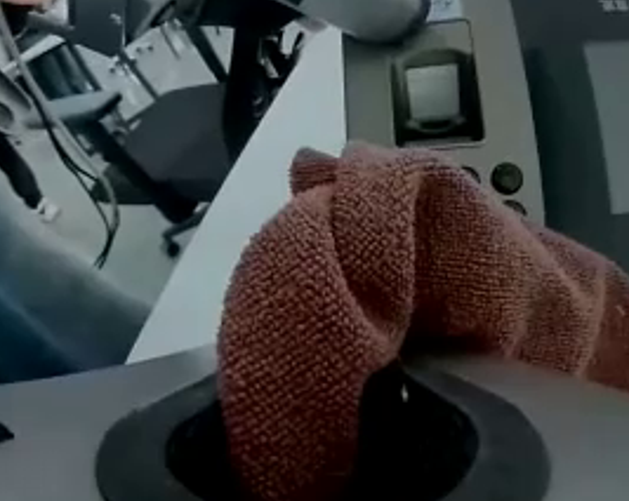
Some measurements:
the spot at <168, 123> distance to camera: 94.3 centimeters
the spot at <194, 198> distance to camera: 77.8 centimeters
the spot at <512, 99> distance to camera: 10.0 centimeters
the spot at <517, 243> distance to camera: 9.2 centimeters
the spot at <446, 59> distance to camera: 10.4 centimeters
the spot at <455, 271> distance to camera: 9.0 centimeters
